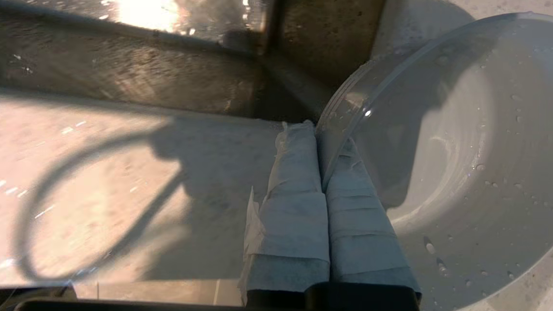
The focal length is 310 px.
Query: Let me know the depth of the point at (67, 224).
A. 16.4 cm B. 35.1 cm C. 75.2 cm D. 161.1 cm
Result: A. 16.4 cm
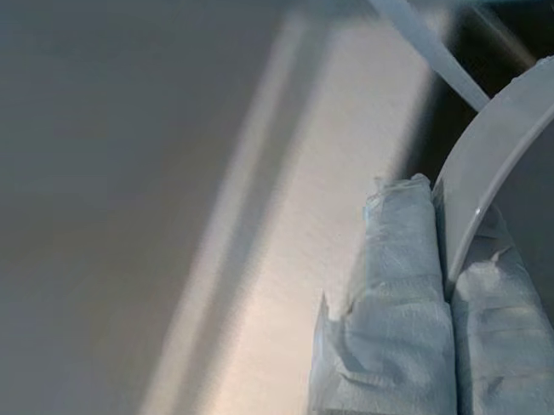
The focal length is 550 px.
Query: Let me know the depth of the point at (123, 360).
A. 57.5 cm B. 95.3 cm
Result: A. 57.5 cm
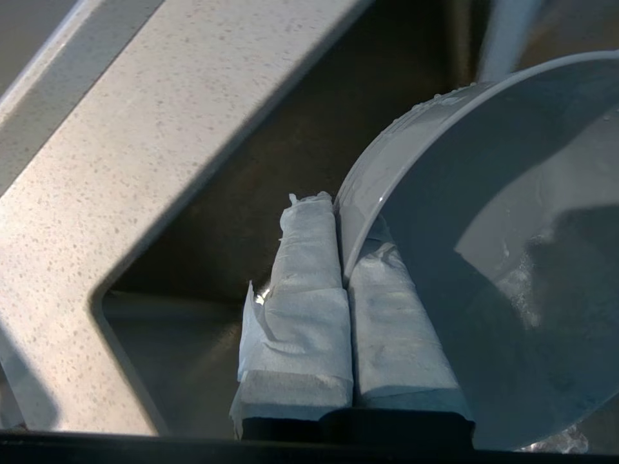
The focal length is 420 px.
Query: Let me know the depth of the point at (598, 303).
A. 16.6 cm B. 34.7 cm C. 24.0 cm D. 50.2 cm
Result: A. 16.6 cm
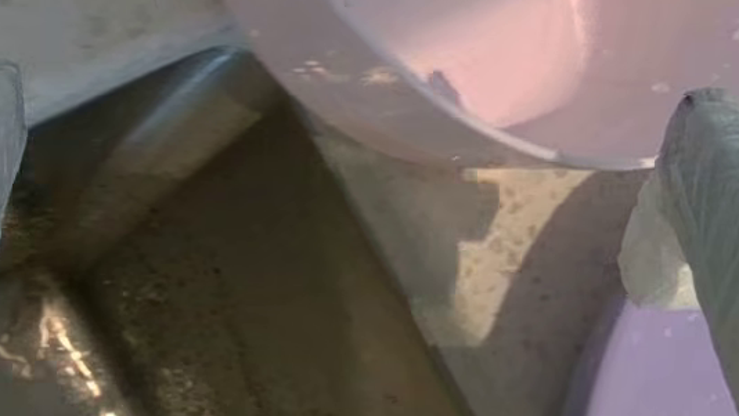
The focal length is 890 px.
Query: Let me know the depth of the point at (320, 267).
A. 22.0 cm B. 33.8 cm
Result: A. 22.0 cm
